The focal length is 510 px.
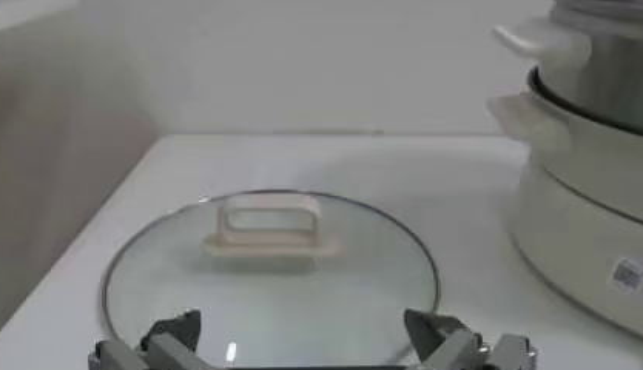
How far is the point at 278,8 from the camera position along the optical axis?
66.3cm

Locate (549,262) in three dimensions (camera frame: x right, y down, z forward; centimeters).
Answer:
(17.9, 6.2, 41.3)

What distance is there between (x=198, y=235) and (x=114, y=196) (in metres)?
0.145

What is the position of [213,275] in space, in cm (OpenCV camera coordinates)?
(-9.5, 7.8, 43.2)

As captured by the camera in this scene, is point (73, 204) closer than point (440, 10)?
No

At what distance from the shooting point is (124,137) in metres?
0.745

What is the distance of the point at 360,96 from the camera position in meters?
0.714

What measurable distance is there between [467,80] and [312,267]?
1.291ft

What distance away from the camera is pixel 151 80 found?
70.7 cm

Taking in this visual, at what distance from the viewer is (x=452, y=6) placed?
66.2 centimetres

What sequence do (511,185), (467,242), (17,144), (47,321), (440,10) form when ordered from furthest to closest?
(17,144) → (440,10) → (511,185) → (467,242) → (47,321)

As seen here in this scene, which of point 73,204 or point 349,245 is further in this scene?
point 73,204

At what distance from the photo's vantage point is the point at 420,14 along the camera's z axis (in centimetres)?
66.6

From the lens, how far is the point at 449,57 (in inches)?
27.20

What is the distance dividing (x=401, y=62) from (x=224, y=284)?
41.2 centimetres

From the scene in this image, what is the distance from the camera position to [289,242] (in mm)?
419

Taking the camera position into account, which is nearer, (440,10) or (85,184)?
(440,10)

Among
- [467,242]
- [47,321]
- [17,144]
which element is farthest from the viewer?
[17,144]

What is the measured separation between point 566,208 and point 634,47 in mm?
122

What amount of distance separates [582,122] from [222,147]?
0.459 m

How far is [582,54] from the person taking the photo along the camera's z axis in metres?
0.347

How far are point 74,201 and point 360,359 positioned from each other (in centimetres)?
62.1

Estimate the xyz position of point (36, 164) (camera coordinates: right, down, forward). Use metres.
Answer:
(-0.451, -0.033, 0.763)
